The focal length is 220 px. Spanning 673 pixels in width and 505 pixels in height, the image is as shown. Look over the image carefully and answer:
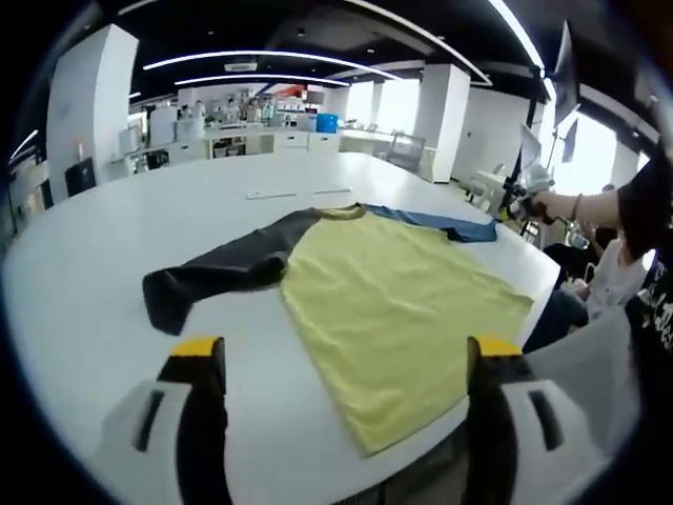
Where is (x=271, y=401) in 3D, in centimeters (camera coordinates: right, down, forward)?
(-6.6, 13.6, 15.9)

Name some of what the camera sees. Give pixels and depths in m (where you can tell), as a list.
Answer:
- garment [389,305]: 0.280 m
- white bench [95,316]

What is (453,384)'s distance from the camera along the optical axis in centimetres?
18.8

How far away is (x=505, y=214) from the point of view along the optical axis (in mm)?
486

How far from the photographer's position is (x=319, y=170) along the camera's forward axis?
791 mm

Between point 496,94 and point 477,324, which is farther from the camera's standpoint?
point 496,94

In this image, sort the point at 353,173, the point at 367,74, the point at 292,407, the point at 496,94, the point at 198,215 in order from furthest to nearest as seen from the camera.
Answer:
1. the point at 367,74
2. the point at 496,94
3. the point at 353,173
4. the point at 198,215
5. the point at 292,407

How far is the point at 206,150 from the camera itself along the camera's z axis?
6.198 ft

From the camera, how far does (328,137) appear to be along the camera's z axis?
234.3cm

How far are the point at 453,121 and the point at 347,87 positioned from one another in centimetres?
407.8

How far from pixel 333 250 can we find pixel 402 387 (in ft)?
0.778

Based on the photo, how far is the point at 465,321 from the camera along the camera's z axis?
267 millimetres

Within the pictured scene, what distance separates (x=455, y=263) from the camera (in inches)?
14.93

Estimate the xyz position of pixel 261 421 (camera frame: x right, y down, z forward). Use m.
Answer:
(-0.072, 0.148, 0.141)

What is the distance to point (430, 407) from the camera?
16.7cm

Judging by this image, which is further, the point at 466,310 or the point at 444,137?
the point at 444,137

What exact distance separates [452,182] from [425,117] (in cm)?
166.5

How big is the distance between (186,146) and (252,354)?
88.25 inches
